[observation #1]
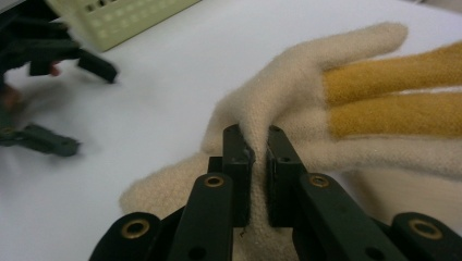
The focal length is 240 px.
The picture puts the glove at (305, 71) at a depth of 10.8 cm.
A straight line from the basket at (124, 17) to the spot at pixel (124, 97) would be 11.6 cm long.
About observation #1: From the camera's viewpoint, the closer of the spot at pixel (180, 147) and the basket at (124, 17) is the spot at pixel (180, 147).
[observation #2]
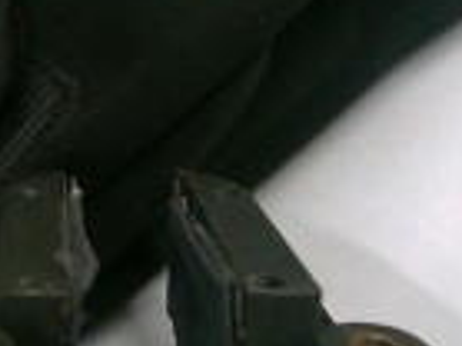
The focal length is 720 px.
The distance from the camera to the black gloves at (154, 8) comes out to 12.4 cm.
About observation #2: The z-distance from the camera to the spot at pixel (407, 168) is 14.6 cm.
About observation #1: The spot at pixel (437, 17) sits 28.0 cm from the camera.
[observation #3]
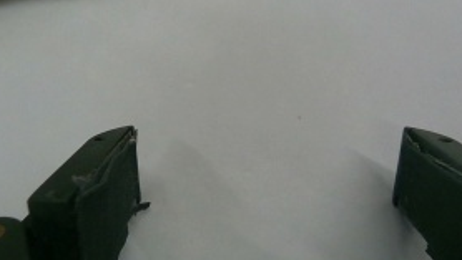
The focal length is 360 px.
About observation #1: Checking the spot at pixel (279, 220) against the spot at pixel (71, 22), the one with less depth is the spot at pixel (279, 220).
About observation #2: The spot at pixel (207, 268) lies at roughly 8.1 cm from the camera.
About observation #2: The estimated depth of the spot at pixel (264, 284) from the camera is 7.5 cm.
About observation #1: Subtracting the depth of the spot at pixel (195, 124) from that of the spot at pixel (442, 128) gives -12.9 cm.
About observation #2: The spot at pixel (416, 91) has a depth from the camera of 15.3 cm.
